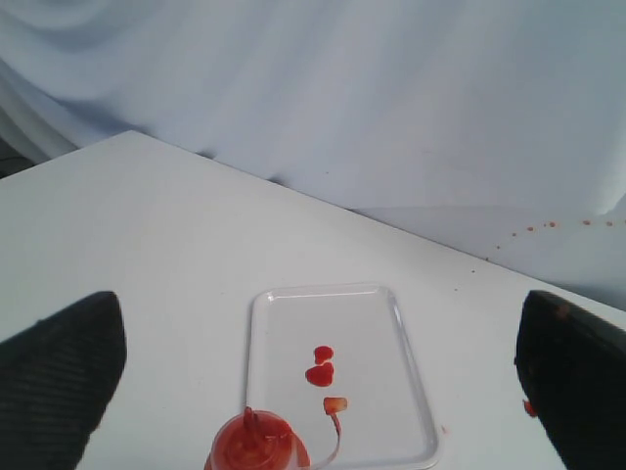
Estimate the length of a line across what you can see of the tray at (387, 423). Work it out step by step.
Physical size ≈ 19.5 cm
Edges: (247, 376), (419, 376)
Size in pixels = 419 − 247 = 172 px
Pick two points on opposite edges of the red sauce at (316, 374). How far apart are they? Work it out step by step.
Physical size ≈ 3.1 cm
Edges: (305, 374), (333, 374)
Size in pixels = 333 − 305 = 28 px
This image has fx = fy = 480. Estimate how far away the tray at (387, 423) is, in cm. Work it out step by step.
Distance = focal length × physical size ÷ size in pixels = 480 × 19.5 ÷ 172 = 54.4 cm
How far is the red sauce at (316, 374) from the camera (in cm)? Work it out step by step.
Distance = focal length × physical size ÷ size in pixels = 480 × 3.1 ÷ 28 = 53.1 cm
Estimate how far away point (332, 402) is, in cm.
52.5
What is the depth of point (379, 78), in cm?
68.7
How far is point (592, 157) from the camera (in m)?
0.52
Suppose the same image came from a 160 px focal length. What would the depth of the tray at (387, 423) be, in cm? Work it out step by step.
Distance = focal length × physical size ÷ size in pixels = 160 × 19.5 ÷ 172 = 18.1 cm
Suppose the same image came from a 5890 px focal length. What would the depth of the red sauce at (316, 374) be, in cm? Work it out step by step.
Distance = focal length × physical size ÷ size in pixels = 5890 × 3.1 ÷ 28 = 652.1 cm
